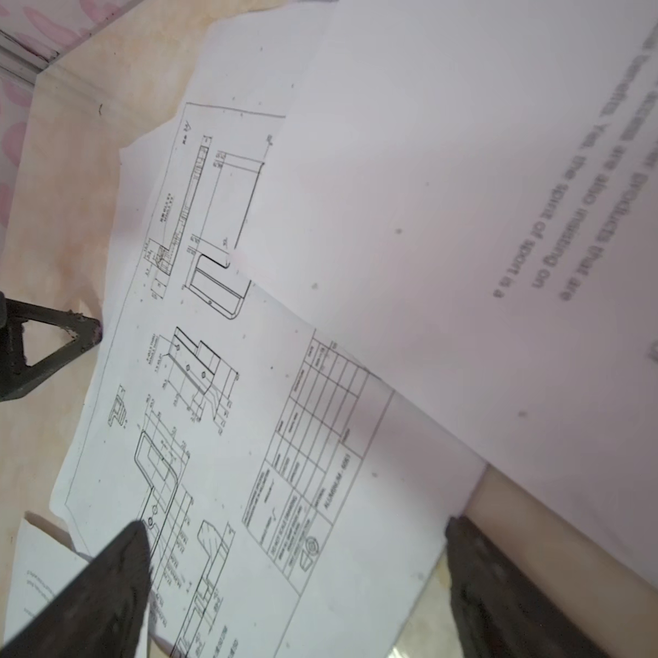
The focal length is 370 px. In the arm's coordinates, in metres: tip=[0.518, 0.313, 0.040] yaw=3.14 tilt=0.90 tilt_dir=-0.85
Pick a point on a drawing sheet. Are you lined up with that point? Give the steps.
Drawing sheet: at (294, 485)
Spot straight below the gripper: (349, 514)
Error right in the image ≈ -0.023 m
Error up in the image ≈ 0.005 m
Image right, in the arm's axes = (cos(yaw), sin(yaw)) = (cos(3.14), sin(3.14)) = (-1.000, 0.002)
Image up, in the arm's axes = (-sin(yaw), cos(yaw)) = (-0.002, -1.000)
Move = error right × image right + error up × image up = -0.023 × (-1.000, 0.002) + 0.005 × (-0.002, -1.000) = (0.023, -0.005) m
Goal = tip + move = (0.518, 0.313) + (0.023, -0.005) = (0.541, 0.308) m
Length of the move = √(0.023² + (-0.005)²) = 0.024 m
Lined up (within 0.02 m)? 0.024 ≥ 0.02, so no
